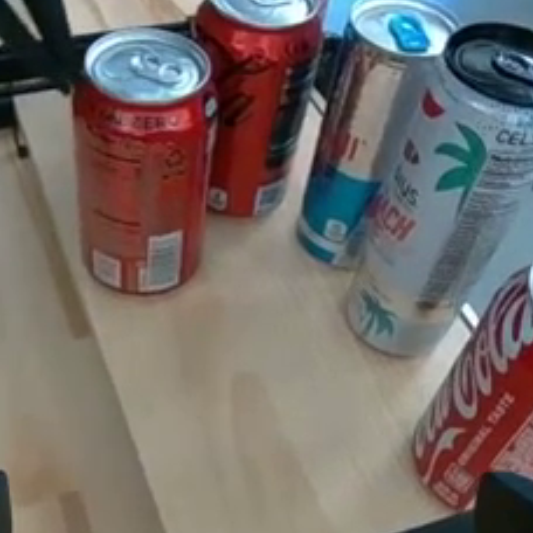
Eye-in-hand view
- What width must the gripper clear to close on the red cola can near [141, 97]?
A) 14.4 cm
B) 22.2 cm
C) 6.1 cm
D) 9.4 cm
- C)
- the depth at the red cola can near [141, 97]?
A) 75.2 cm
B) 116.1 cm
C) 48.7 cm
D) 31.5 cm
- D)
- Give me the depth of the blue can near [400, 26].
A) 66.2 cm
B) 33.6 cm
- B)
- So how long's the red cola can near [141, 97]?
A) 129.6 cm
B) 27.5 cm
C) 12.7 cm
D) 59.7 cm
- C)
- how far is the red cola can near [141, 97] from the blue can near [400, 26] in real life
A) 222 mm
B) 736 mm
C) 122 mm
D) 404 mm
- C)
